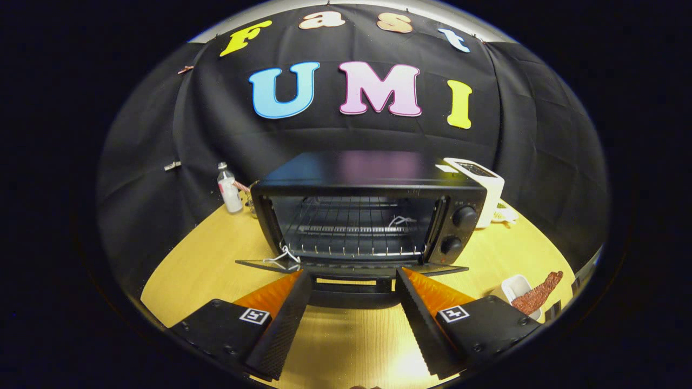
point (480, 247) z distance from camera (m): 0.310
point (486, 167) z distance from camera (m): 0.801
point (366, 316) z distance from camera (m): 0.204
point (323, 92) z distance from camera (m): 0.591
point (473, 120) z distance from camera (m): 0.667
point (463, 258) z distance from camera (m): 0.292
